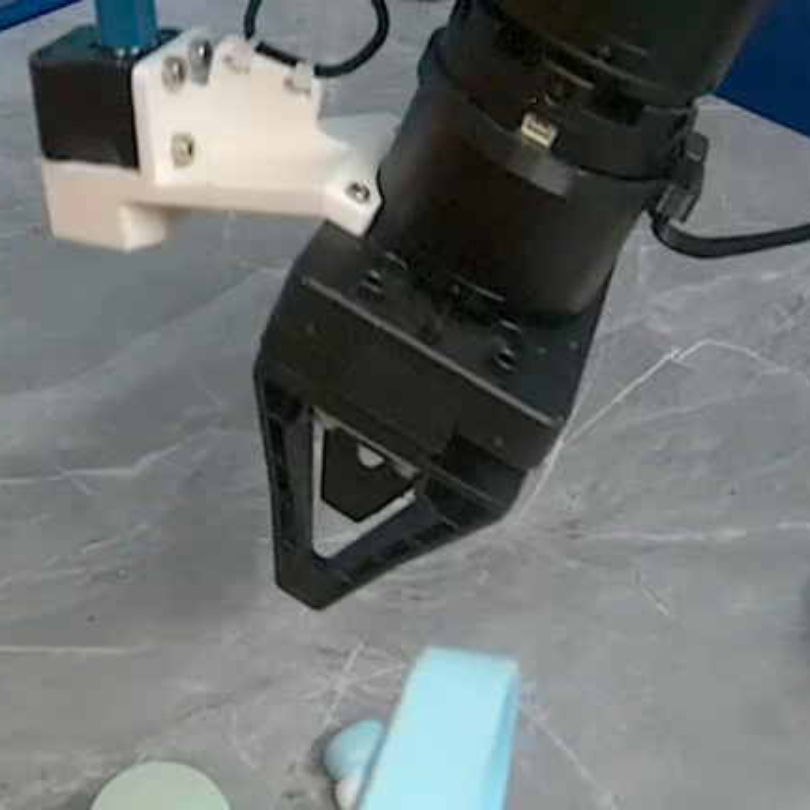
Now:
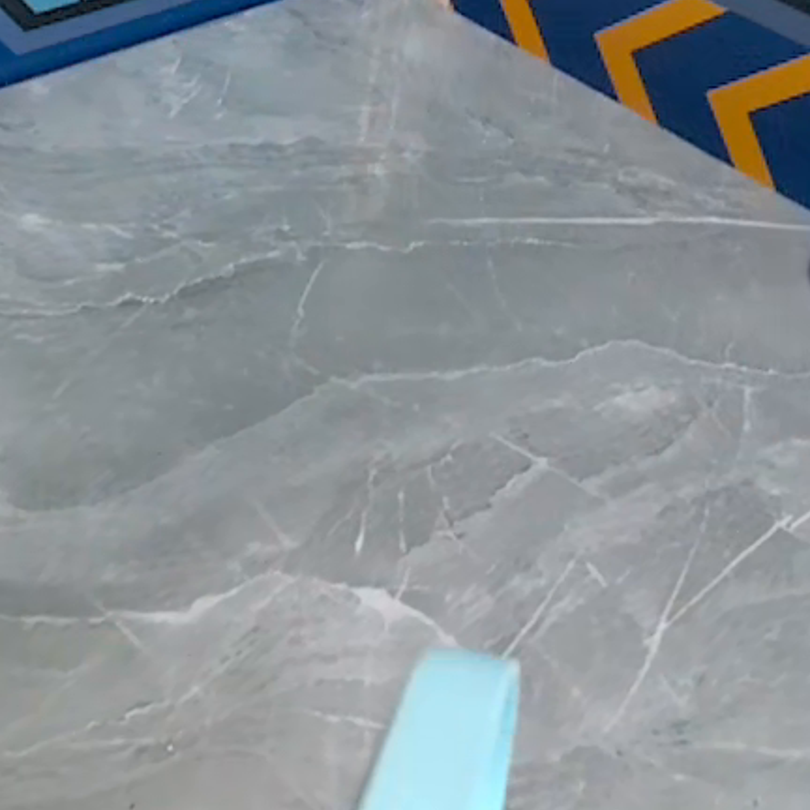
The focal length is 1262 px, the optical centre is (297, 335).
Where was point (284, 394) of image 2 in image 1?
[217, 286]
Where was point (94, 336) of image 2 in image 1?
[44, 251]
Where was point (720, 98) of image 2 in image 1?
hidden
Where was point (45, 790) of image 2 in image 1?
[15, 612]
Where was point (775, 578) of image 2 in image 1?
[663, 401]
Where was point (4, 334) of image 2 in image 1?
out of view
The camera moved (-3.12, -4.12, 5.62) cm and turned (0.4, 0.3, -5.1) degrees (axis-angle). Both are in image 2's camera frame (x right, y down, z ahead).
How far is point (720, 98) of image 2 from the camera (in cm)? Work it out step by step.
Same point in image 1: hidden, so can't triangulate
Estimated depth ≈ 75.7 cm
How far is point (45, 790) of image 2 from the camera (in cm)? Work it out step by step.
Same point in image 1: (15, 612)
Lens distortion: small, but non-square pixels can throw off triangulation
Estimated depth ≈ 35.8 cm
